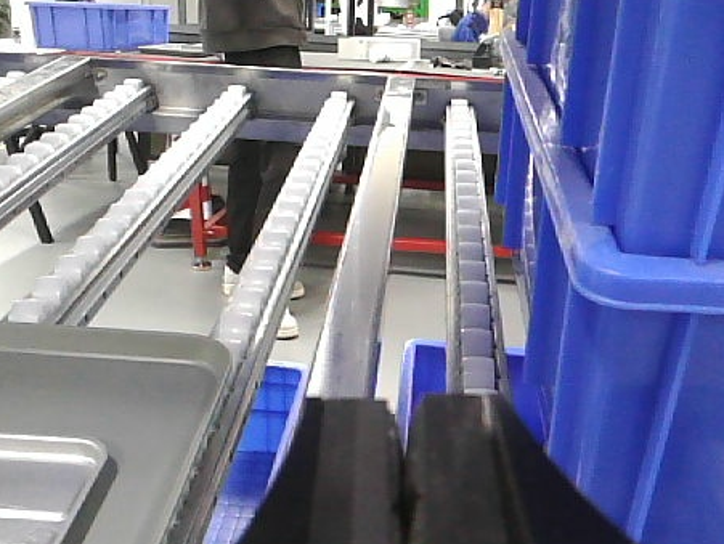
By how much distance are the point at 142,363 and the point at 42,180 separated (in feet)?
1.507

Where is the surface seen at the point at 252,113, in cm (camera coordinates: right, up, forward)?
(-15.4, 22.6, 112.7)

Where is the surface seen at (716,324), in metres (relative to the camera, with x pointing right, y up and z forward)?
(0.137, -0.020, 0.304)

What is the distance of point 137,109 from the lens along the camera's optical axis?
1.067 m

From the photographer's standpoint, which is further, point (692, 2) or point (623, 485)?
point (623, 485)

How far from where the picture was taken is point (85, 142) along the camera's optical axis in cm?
93.6

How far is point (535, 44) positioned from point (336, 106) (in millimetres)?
542

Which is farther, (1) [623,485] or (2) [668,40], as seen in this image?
(1) [623,485]

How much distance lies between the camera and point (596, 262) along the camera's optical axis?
0.287 metres

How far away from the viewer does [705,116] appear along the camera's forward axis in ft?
0.895

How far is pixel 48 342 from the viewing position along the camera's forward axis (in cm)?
49.4

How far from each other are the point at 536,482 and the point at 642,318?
0.236m

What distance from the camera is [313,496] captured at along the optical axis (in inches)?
3.61

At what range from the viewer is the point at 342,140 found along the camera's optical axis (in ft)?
3.342

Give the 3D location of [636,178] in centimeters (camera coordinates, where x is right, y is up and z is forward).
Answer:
(10.0, 3.4, 28.7)

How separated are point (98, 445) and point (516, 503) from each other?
0.362 meters

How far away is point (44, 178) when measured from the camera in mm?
856

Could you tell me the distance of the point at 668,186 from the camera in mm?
285

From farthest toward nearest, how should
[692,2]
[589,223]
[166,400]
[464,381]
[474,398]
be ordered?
[464,381]
[166,400]
[589,223]
[692,2]
[474,398]

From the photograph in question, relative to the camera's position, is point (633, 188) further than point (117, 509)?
No

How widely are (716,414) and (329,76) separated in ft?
2.973

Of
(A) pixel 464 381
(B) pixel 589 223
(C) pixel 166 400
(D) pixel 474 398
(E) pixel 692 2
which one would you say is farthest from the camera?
(A) pixel 464 381

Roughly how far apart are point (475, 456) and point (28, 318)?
1.685ft
